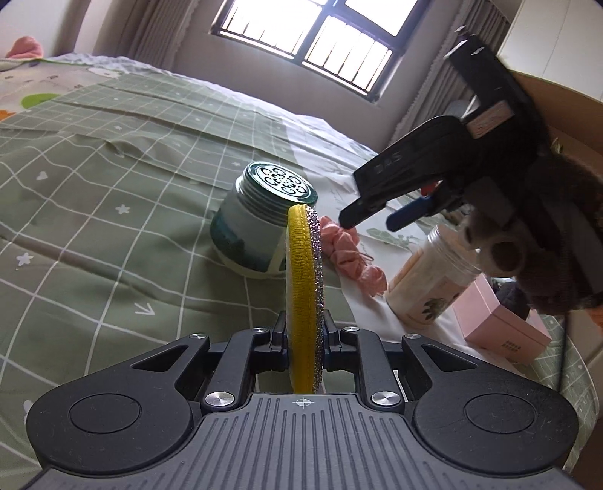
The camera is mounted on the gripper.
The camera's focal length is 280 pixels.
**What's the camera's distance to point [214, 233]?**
9.1 in

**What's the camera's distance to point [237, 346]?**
3.5 in

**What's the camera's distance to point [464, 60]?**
5.3 in

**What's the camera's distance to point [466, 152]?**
5.9 in

